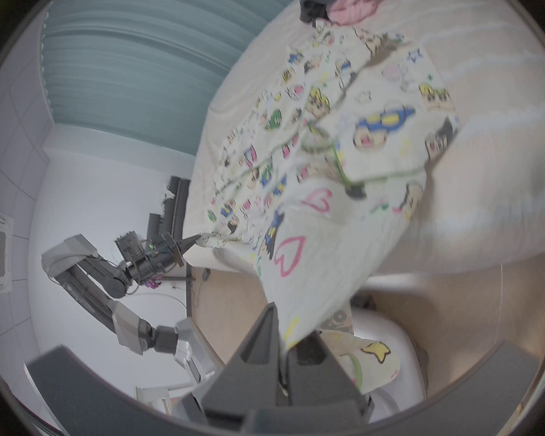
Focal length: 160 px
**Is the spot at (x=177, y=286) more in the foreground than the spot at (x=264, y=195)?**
No.

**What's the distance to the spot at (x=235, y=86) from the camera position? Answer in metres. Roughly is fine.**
About 0.7 m.

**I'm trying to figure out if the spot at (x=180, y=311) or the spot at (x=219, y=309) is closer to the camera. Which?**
The spot at (x=219, y=309).

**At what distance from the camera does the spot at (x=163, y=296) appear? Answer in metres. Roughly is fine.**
About 2.0 m.

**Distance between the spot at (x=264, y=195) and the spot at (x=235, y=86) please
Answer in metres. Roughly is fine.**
About 0.8 m.

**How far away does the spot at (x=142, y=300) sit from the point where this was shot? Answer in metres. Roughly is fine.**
About 1.8 m.

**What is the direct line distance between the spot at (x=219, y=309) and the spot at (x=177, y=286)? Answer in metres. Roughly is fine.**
About 1.2 m.

